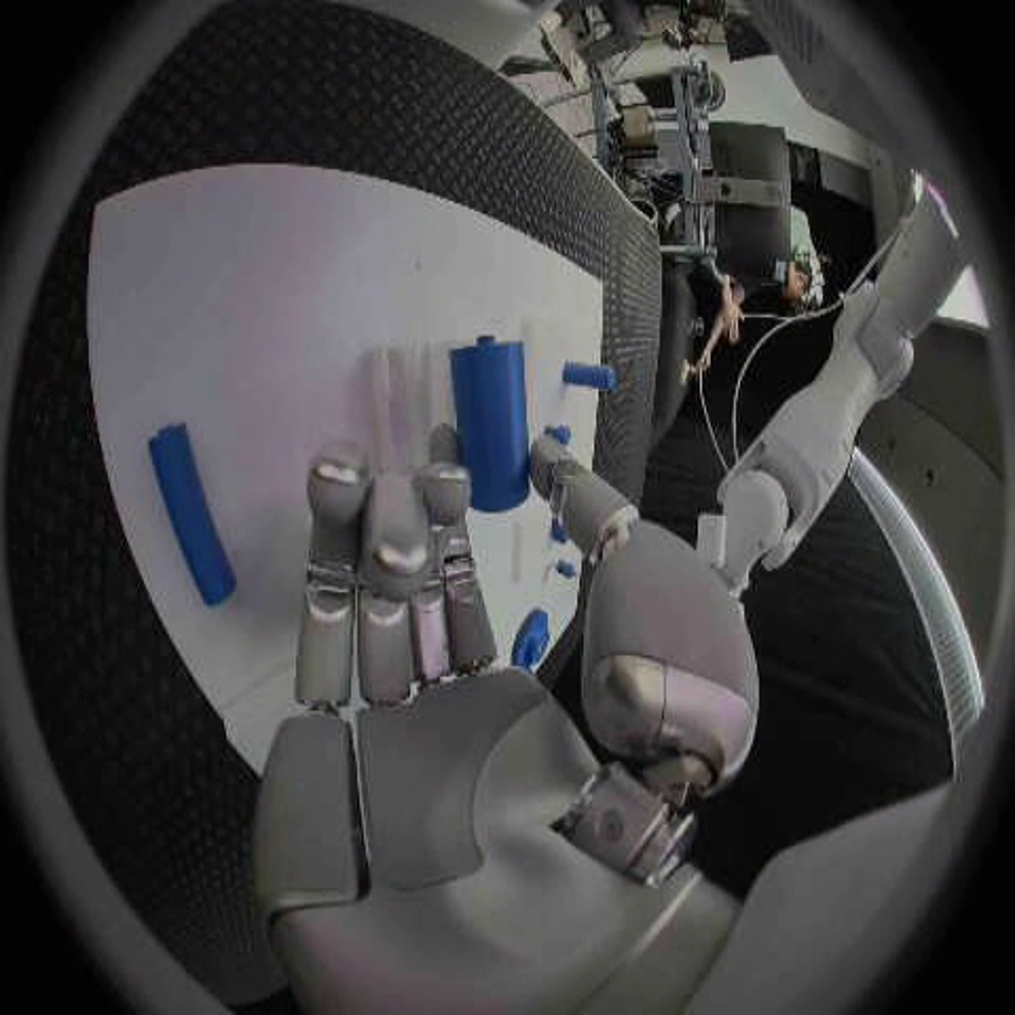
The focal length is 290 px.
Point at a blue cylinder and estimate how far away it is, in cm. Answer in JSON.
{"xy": [487, 379], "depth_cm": 11.5}
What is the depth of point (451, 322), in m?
0.140
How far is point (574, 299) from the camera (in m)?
0.234
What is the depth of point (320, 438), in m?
0.103
